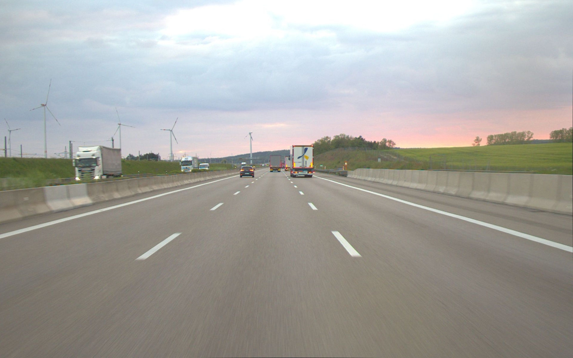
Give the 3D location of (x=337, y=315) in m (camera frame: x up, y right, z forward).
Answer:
(-1.43, 0.54, 10.52)

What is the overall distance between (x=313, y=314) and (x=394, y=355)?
2.40 meters

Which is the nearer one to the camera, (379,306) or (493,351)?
(493,351)

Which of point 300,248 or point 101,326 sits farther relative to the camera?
point 300,248

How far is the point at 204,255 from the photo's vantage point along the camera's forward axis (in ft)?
57.2

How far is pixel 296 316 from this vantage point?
1038cm

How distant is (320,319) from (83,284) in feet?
13.7

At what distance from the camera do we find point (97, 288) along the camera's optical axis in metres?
12.9

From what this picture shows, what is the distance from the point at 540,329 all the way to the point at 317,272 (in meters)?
5.38

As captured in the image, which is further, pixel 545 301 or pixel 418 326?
pixel 545 301

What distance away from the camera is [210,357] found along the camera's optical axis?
8228 millimetres

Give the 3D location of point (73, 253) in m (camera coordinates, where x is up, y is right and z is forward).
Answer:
(-1.37, -3.72, 18.04)

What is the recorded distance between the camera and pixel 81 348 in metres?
8.64

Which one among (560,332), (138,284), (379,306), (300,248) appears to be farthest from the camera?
(300,248)

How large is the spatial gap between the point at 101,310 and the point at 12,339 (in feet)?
6.13

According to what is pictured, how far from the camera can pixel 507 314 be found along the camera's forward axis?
1058 cm

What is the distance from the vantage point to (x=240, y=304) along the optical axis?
11.4m

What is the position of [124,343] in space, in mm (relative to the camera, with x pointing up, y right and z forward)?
(-1447, -1383, 8864)

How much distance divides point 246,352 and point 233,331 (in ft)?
3.15

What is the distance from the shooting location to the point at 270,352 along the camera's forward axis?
27.7 feet

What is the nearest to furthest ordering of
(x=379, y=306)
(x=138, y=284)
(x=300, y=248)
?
(x=379, y=306)
(x=138, y=284)
(x=300, y=248)

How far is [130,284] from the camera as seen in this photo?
13.3 m

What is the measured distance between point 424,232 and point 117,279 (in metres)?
10.9
